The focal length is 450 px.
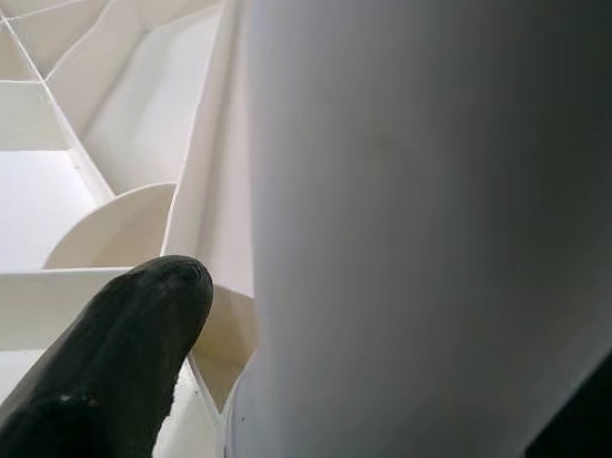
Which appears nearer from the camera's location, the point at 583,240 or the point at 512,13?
the point at 512,13

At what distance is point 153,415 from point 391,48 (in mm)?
61

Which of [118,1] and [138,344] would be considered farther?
[118,1]

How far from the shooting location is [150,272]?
82 millimetres

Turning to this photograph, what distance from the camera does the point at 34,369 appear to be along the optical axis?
64 millimetres

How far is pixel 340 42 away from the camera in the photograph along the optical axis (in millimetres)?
67

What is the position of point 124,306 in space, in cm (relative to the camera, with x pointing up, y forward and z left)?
(-1.2, 6.8, 2.8)

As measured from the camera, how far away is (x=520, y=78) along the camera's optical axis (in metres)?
0.064

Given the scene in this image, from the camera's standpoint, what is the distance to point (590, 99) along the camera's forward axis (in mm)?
61

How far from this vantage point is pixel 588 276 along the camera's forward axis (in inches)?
2.90

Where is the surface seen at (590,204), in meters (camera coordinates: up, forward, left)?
(0.003, 0.058, -0.037)

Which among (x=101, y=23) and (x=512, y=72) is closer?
(x=512, y=72)

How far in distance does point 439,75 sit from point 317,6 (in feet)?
0.096

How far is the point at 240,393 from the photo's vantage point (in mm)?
79

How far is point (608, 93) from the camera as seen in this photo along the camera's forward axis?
0.060 meters

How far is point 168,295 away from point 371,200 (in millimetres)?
39

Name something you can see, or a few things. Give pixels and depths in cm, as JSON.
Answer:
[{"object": "leg", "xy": [435, 216], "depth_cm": 5.8}]
